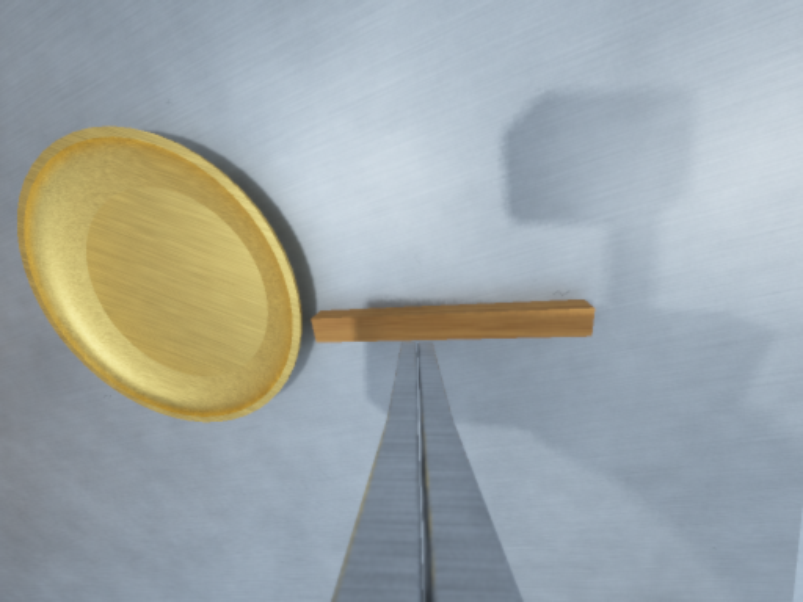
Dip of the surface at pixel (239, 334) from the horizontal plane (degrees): 0
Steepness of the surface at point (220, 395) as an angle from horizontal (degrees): 22
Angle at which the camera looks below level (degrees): 68
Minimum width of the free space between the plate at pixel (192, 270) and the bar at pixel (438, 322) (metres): 0.005
